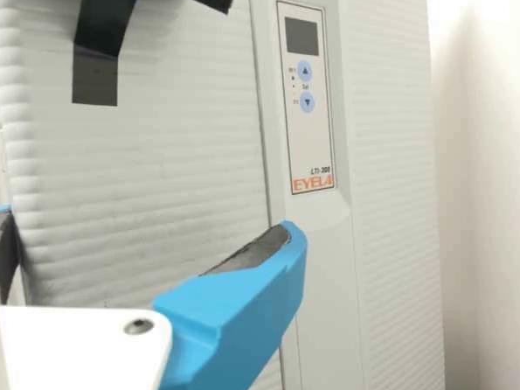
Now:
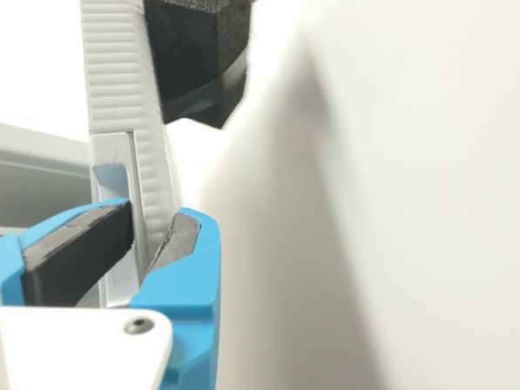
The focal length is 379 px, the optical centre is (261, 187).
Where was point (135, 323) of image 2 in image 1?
on the gripper
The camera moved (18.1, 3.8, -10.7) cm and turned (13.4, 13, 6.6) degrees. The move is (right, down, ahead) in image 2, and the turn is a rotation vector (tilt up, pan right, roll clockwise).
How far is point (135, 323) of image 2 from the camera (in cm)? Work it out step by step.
Same point in image 1: it moves with the camera, so can't triangulate
Estimated depth ≈ 6.9 cm
